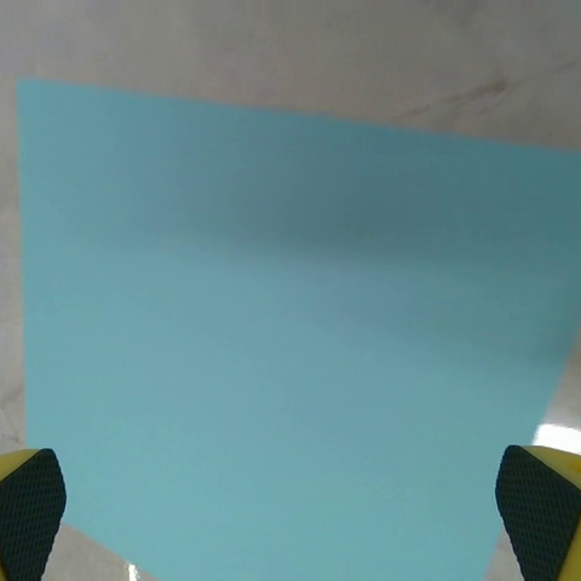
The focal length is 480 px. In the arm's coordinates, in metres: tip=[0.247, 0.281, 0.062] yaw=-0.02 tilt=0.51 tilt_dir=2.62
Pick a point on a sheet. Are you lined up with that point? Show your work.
Sheet: pixel (301, 315)
Where the gripper would land: (356, 376)
Offset right in the image: about -0.016 m
Offset up in the image: about 0.017 m
Image right, in the arm's axes = (cos(yaw), sin(yaw)) = (cos(-0.02), sin(-0.02)) = (1.000, -0.020)
Image up, in the arm's axes = (-sin(yaw), cos(yaw)) = (0.020, 1.000)
Move = offset right * image right + offset up * image up = -0.016 * (1.000, -0.020) + 0.017 * (0.020, 1.000) = (-0.016, 0.017) m
Target = tip + move = (0.247, 0.281) + (-0.016, 0.017) = (0.231, 0.298) m
Length of the move = sqrt((-0.016)^2 + 0.017^2) = 0.023 m
Lined up (within 0.02 m)? 0.023 >= 0.02, so no
